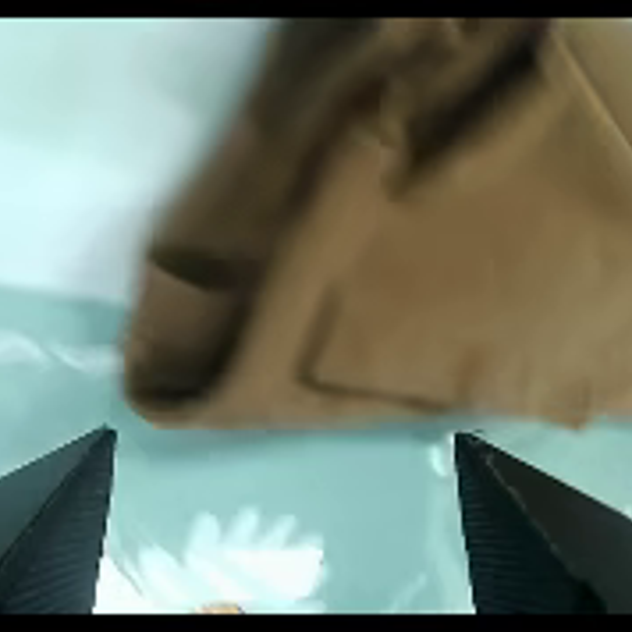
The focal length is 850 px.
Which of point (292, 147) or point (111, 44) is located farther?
point (292, 147)

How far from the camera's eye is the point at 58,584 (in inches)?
3.75

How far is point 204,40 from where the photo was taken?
0.244 metres

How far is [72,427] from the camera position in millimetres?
262

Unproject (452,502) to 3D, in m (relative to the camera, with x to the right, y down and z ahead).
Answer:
(0.064, 0.087, 0.400)

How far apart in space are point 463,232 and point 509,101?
0.172 feet

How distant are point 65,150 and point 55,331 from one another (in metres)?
0.053

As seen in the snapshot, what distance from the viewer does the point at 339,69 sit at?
274 mm

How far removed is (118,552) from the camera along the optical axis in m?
0.291

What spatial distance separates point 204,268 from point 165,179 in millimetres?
33

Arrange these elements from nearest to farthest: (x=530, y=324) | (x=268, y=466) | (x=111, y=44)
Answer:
(x=111, y=44) → (x=268, y=466) → (x=530, y=324)

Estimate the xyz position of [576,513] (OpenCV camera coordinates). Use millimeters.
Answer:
(28, 21, 92)

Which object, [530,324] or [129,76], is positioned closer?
[129,76]

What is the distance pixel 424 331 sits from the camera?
13.61 inches

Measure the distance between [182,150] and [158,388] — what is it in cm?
7.7

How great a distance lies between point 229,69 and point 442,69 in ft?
0.284

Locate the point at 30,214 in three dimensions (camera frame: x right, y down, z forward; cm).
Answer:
(-7.8, -2.8, 23.2)

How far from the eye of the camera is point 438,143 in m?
0.313

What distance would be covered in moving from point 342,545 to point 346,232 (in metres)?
0.140

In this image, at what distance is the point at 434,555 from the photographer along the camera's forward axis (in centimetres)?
40.5

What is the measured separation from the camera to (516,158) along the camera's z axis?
341mm

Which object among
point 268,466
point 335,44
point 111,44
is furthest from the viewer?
point 268,466

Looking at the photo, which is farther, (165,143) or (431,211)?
(431,211)
